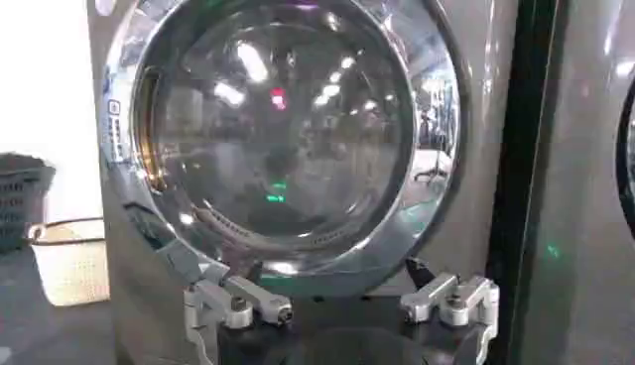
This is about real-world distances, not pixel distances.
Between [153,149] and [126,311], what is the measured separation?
0.33m

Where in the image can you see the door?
[283,150]

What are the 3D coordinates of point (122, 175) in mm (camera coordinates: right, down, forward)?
(-333, -23, 545)

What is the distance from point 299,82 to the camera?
1.851ft

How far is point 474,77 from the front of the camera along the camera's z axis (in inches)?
20.66

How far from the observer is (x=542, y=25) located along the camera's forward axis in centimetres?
49.1

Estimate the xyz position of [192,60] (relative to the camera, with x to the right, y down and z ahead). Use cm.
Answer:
(-22.5, -22.6, 57.2)

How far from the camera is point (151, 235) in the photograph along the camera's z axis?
0.55m

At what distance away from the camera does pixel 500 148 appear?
1.818ft

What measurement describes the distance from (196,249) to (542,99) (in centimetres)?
60.7

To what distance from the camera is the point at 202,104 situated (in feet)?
1.91

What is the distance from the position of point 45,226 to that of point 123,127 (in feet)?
2.68

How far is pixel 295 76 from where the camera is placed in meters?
0.56

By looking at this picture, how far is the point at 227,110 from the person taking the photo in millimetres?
577
